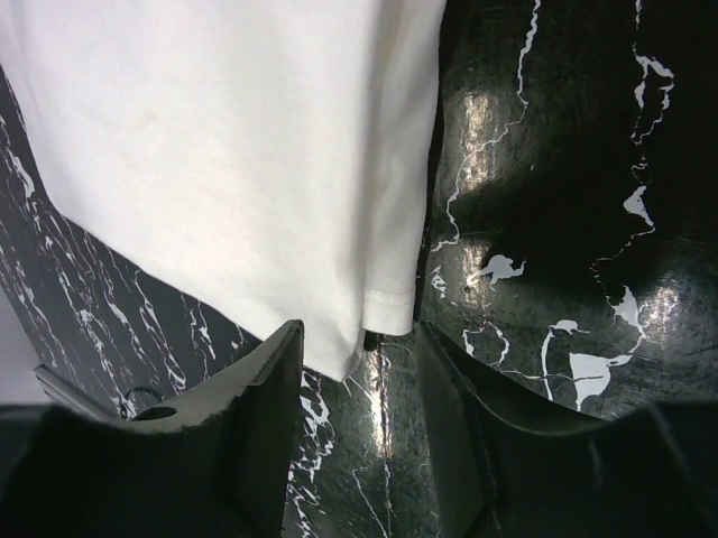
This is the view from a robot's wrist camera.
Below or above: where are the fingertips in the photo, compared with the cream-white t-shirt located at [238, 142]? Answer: Below.
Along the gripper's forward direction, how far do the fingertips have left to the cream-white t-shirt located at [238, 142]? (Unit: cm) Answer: 6 cm.
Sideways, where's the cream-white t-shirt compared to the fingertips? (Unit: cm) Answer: Left: 4 cm.
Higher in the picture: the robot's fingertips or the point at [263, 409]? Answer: The robot's fingertips.
